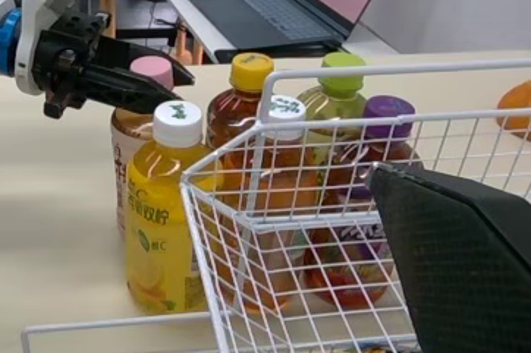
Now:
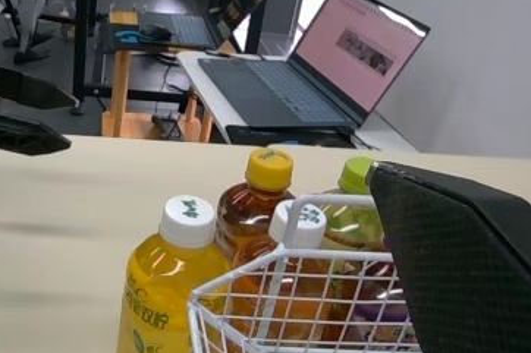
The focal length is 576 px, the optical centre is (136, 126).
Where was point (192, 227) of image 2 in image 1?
[182, 127]
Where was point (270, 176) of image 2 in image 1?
[252, 77]
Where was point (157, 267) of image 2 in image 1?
[154, 169]
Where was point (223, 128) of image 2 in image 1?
[212, 53]
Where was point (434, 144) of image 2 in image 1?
[420, 48]
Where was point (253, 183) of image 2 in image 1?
[237, 87]
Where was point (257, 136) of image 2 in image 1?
hidden
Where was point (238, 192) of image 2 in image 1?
[224, 98]
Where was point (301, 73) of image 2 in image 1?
out of view
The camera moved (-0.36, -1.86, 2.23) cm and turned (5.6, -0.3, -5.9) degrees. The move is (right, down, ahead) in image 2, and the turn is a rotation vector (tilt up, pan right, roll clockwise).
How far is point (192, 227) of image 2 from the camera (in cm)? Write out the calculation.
Same point in image 1: (182, 127)
Lens distortion: small
Without the rotation = (182, 127) rotated by (-5.6, 0.3, 5.9) degrees = (182, 188)
Disparity in y = 188 - 227 = -39 px
Pixels from centre = 188 - 126 = 62 px
Depth = (focal length · move down - pixels from centre · move ahead) / disparity = (576 · (-1.86) - 62 · 2.23) / (-39) = (-1071.36 - 138.26) / (-39) = -1209.62 / (-39) = 31.0 cm
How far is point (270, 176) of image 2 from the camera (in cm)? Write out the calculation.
Same point in image 1: (252, 77)
Lens distortion: small
Without the rotation = (252, 77) rotated by (-5.6, 0.3, 5.9) degrees = (256, 146)
Disparity in y = 146 - 176 = -30 px
Pixels from centre = 146 - 126 = 20 px
Depth = (focal length · move down - pixels from centre · move ahead) / disparity = (576 · (-1.86) - 20 · 2.23) / (-30) = (-1071.36 - 44.6) / (-30) = -1115.96 / (-30) = 37.2 cm
